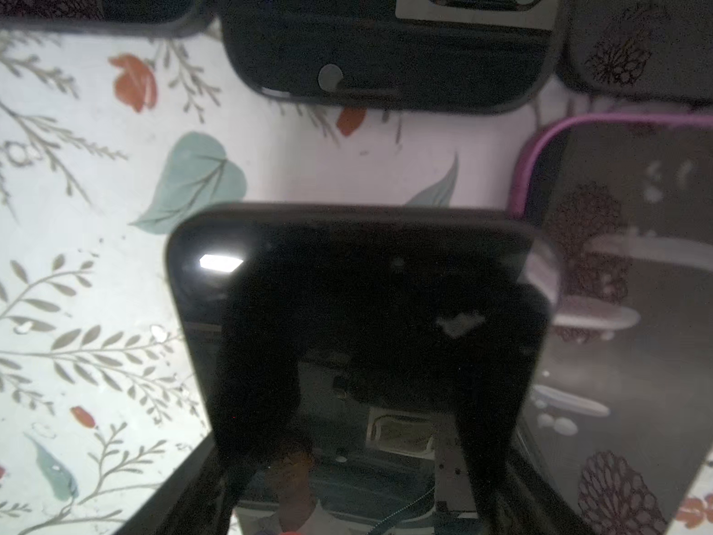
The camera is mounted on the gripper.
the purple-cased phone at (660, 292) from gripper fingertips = 3.6 inches
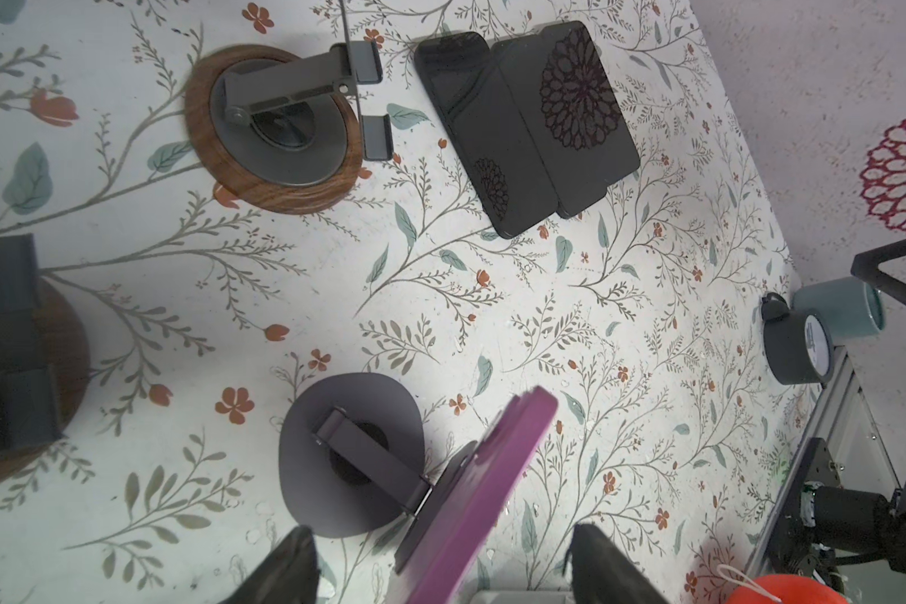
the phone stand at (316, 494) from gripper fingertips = 5.2 inches
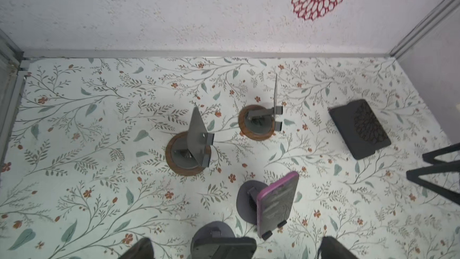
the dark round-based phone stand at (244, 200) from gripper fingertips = 10.9 inches
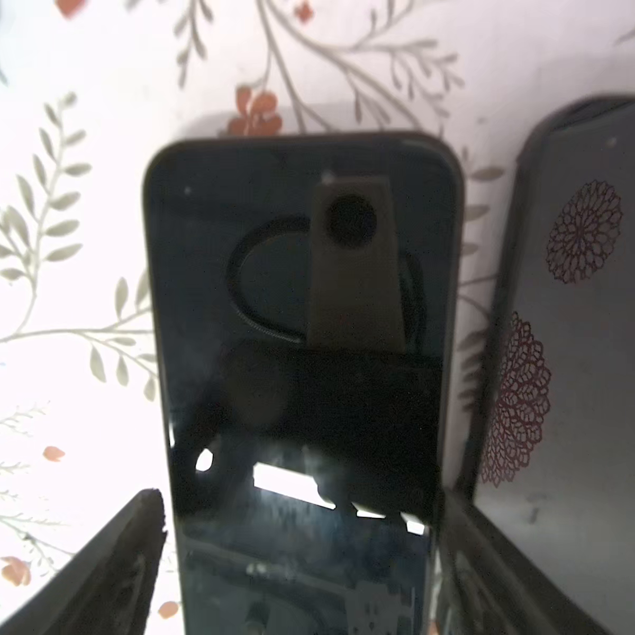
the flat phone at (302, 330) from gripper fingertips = 1.9 inches
